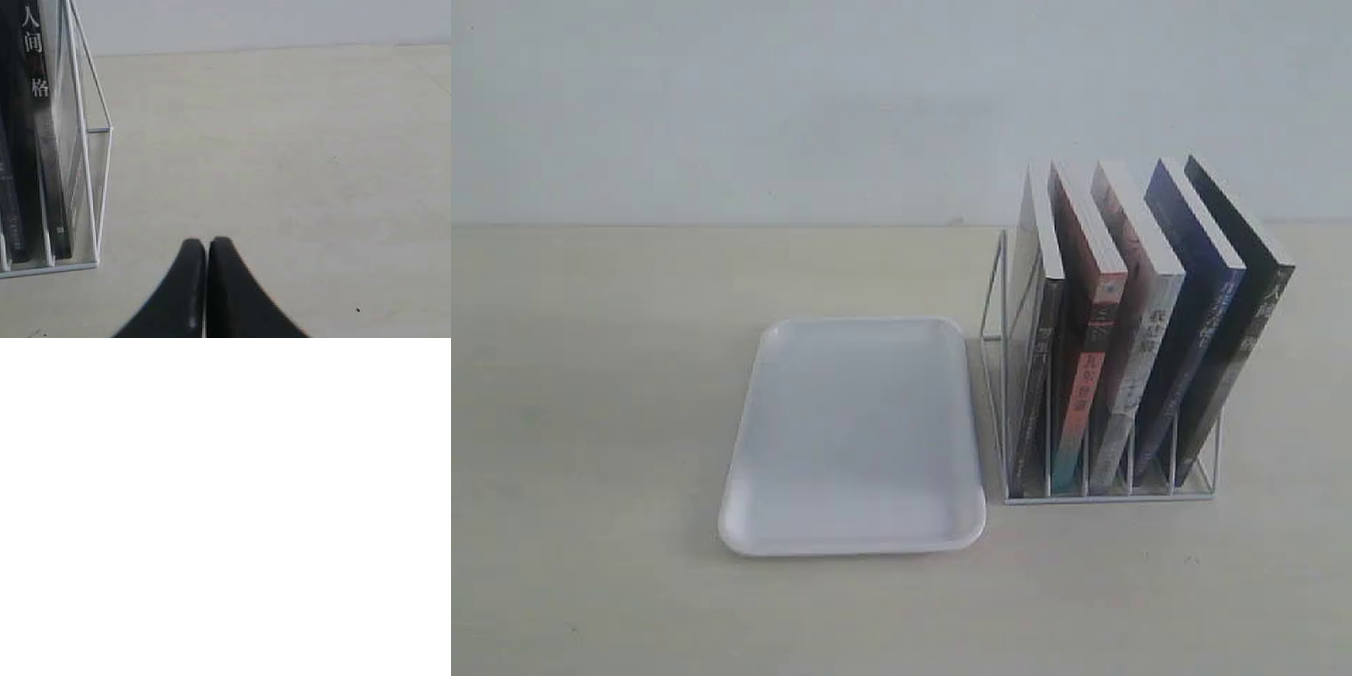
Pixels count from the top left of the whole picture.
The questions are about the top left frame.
farther from viewpoint the black book at 38,117 vs the point at 268,316: The black book at 38,117.
range the point at 423,17 to the black book at 38,117: 61.2 cm.
closest to lens, the point at 117,301 or the point at 397,187: The point at 117,301.
the point at 130,246 z-depth: 35.8 cm.
3D dist the point at 320,35 to the point at 117,301: 51.3 cm.
